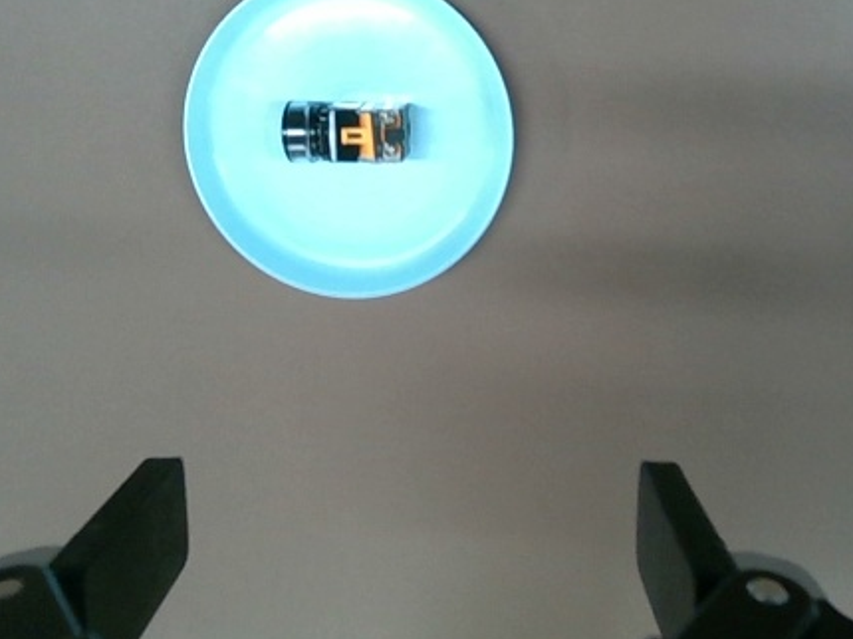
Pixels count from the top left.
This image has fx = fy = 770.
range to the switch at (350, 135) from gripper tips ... 27.2 cm
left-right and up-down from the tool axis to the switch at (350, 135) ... 4.9 cm left, then 8.1 cm up
